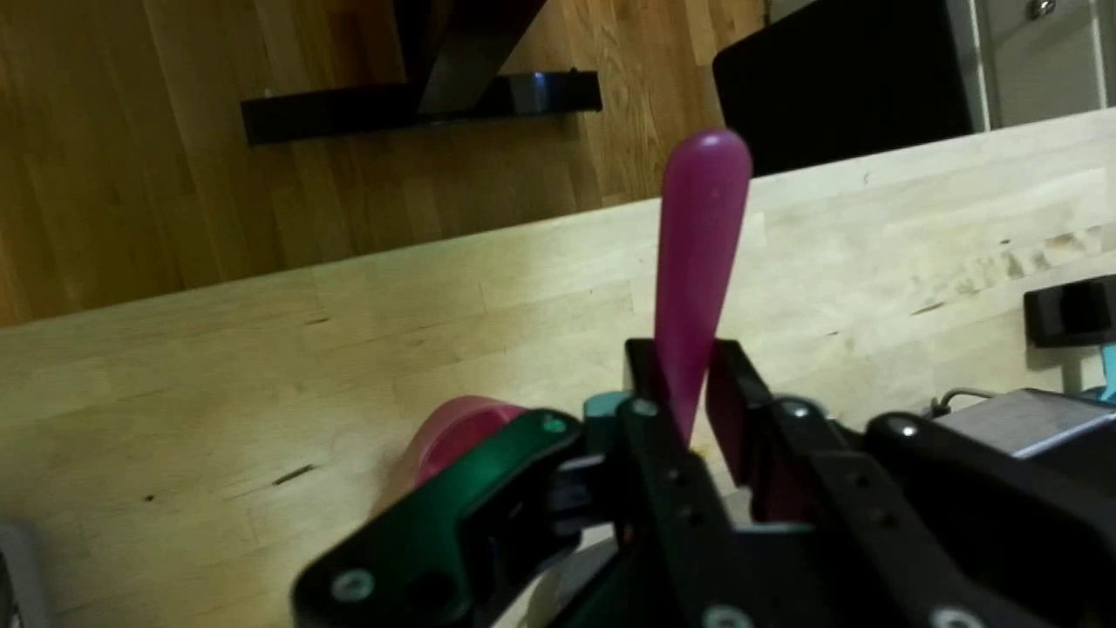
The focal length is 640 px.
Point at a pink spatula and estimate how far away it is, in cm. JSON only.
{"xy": [707, 177], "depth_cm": 13.2}
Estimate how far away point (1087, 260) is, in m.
0.518
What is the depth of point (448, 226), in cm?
122.1
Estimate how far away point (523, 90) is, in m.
1.161
